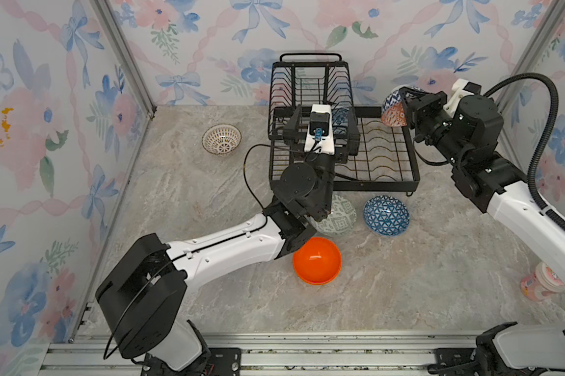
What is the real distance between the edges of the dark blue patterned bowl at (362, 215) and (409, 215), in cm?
11.9
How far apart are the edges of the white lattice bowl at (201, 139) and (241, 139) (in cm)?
11.7
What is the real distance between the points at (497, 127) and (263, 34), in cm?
70.9
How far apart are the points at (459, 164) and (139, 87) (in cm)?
99.3
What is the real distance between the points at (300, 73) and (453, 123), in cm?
65.4
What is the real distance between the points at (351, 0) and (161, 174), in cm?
72.1
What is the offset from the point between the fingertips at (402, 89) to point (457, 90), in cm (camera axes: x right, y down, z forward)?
8.6, 1.1, -6.1
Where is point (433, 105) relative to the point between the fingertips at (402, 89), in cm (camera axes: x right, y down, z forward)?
2.9, 4.2, -9.3
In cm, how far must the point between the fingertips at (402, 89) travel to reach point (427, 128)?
12.5
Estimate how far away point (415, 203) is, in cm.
100.4
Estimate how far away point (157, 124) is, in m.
1.199
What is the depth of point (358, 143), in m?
0.656
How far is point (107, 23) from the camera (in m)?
0.973
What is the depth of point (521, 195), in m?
0.528
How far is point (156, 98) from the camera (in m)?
1.242
